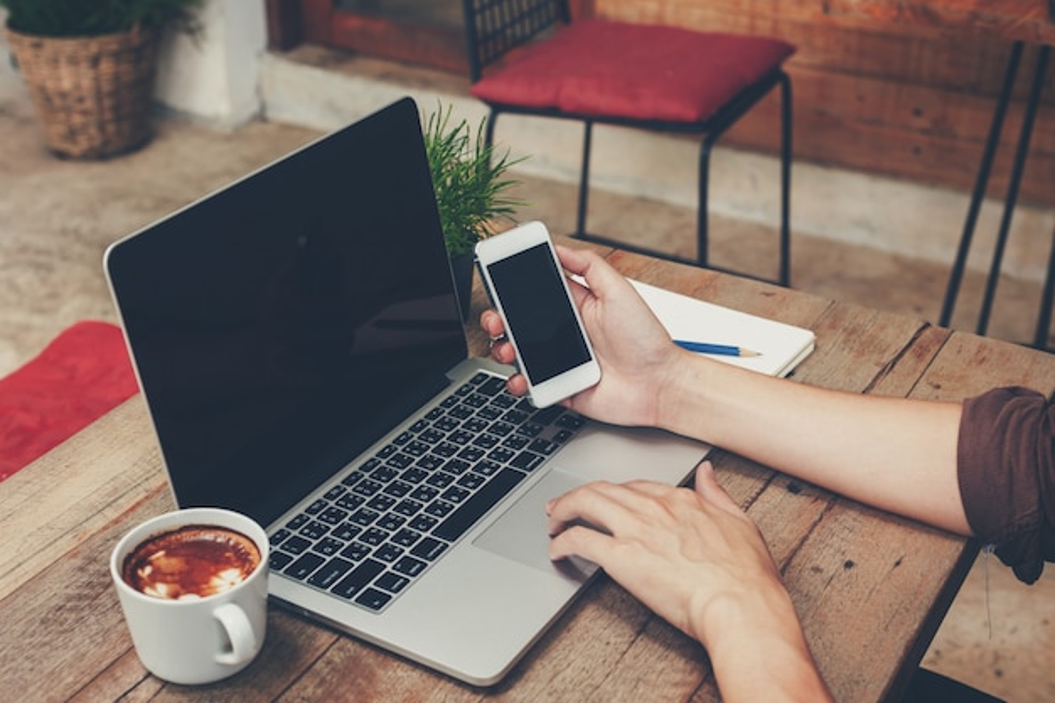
If I'm looking through this camera, how far away is the white notepad? Answer in a sentence.
Relative to the camera, the white notepad sits at a depth of 1.50 metres.

Determine whether the white coffee cup is positioned farther from the camera than the notebook at (x=363, y=407). (yes/no)
no

The red cushion at (x=634, y=71) is how far from the notebook at (x=363, y=407)? Answer in a sentence.
The notebook at (x=363, y=407) and the red cushion at (x=634, y=71) sit about 1.06 metres from each other.

is the laptop keyboard nearer to camera compared to the red cushion at (x=634, y=71)
(yes/no)
yes

The surface at (x=647, y=235) or the smartphone at (x=538, y=312): which one is farther away from the camera? Answer in a sentence.
Of the pair the surface at (x=647, y=235) and the smartphone at (x=538, y=312), the one farther out is the surface at (x=647, y=235).

Checking: how far is the surface at (x=78, y=248) from my camera right now? Answer in a sentence.
The camera sees the surface at (x=78, y=248) at a depth of 2.88 metres.

